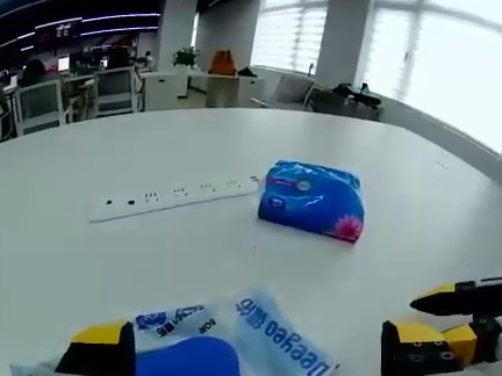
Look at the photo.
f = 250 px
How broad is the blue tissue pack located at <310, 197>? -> 86 mm.
